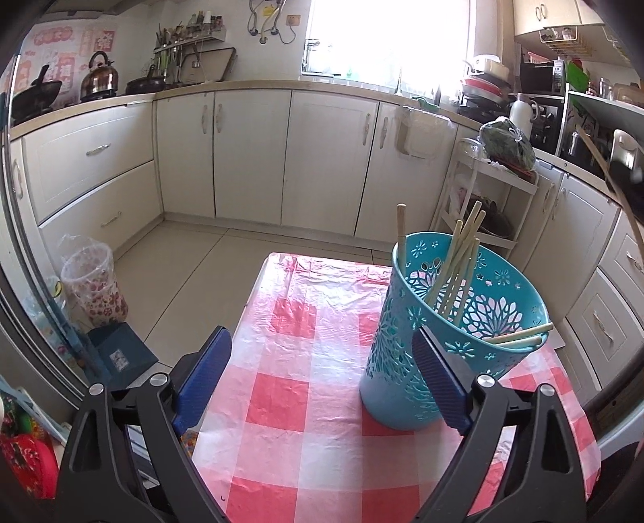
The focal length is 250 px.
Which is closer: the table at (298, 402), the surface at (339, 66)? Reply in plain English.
Between the table at (298, 402) and the surface at (339, 66), the lens is nearest to the table at (298, 402).
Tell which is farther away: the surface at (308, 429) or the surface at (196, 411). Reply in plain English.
Between the surface at (308, 429) and the surface at (196, 411), the more distant from the lens is the surface at (308, 429).
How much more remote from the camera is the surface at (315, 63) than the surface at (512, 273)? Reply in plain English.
The distance from the camera to the surface at (315, 63) exceeds that to the surface at (512, 273) by 1.047 m.
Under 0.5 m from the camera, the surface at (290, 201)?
No
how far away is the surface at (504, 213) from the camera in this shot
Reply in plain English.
From the viewpoint of this photo, the surface at (504, 213) is 0.977 m away.
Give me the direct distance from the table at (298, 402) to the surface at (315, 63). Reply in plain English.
A string stretched from the table at (298, 402) to the surface at (315, 63) would measure 1.731 m.
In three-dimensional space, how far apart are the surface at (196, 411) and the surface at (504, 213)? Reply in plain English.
The distance from the surface at (196, 411) to the surface at (504, 213) is 1.364 m.
